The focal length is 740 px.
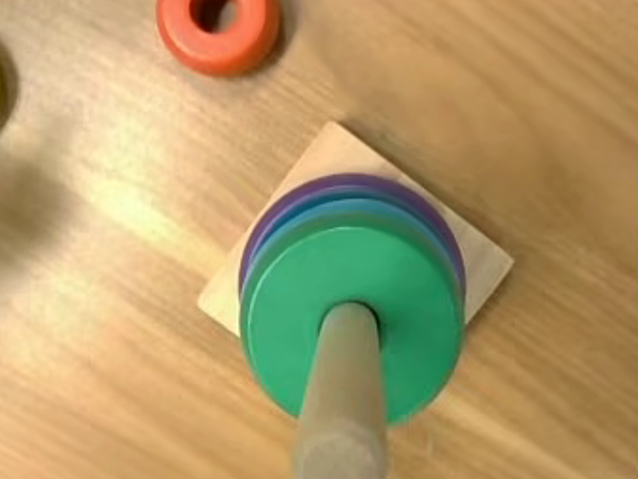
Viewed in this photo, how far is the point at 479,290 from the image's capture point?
0.864 feet

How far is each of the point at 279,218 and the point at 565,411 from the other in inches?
5.55

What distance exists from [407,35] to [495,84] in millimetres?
37

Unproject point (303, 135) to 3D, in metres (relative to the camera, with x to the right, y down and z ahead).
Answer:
(-0.006, -0.039, 0.280)

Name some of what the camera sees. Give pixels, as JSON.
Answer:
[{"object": "upright wooden peg", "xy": [343, 417]}]

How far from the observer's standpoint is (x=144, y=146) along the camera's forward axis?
0.284 metres

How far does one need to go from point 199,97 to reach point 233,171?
0.031 m

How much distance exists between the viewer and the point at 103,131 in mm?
284

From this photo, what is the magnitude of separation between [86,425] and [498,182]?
0.191 m

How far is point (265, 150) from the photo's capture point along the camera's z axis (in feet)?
0.923

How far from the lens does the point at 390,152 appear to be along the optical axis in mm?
279

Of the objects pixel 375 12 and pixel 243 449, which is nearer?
pixel 375 12

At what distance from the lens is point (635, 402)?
0.284 metres

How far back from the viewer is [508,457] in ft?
0.951

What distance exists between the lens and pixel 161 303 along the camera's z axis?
0.291 metres

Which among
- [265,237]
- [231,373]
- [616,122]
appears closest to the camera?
[265,237]

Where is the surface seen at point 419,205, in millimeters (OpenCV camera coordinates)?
(31, -11, 232)

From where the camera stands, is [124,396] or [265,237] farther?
[124,396]
